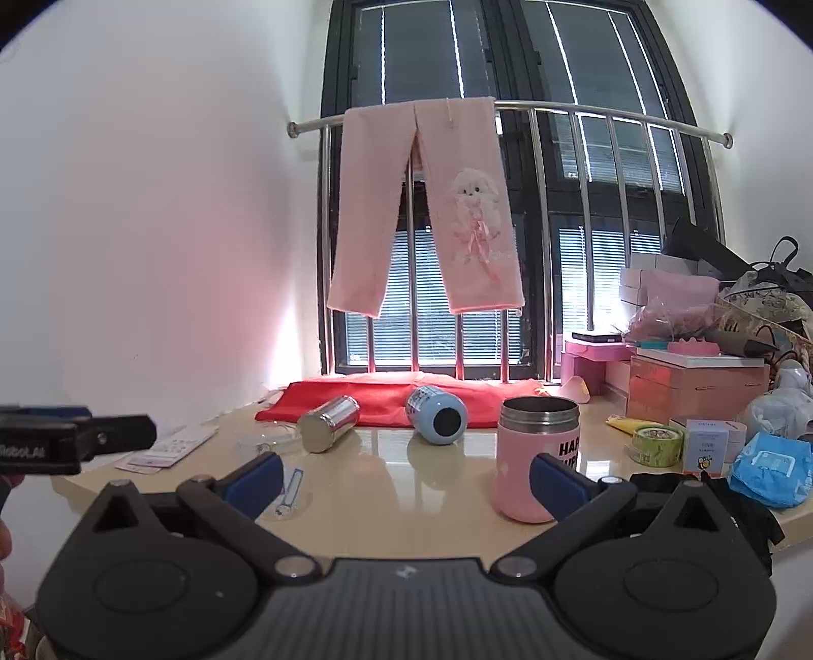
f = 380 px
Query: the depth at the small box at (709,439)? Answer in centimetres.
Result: Approximately 34.9 centimetres.
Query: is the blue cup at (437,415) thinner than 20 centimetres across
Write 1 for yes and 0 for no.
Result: 1
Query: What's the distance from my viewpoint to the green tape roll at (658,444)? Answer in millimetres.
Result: 424 millimetres or so.
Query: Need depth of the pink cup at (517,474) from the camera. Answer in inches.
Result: Estimated at 13.0 inches.
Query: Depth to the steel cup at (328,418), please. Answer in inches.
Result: Looks like 22.6 inches.
